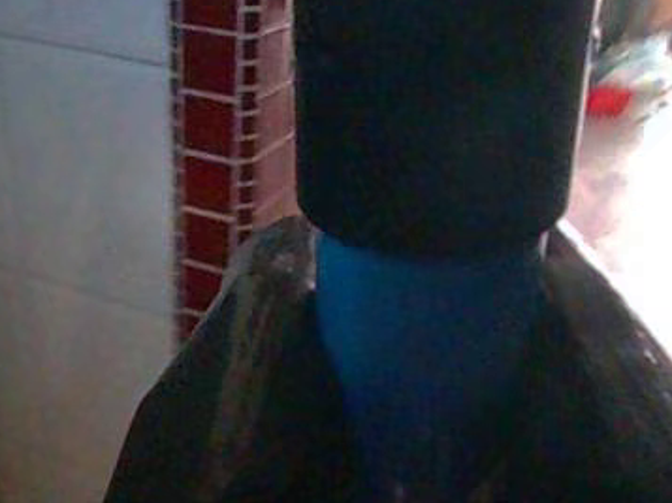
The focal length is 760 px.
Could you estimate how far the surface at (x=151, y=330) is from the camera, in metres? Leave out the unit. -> 0.69
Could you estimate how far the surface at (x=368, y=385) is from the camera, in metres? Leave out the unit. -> 0.07
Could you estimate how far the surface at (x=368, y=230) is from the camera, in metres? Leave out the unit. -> 0.06
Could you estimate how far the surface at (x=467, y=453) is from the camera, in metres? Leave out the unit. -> 0.07
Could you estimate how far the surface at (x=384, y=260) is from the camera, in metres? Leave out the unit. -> 0.06
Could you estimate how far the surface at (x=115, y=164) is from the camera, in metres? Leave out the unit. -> 0.62
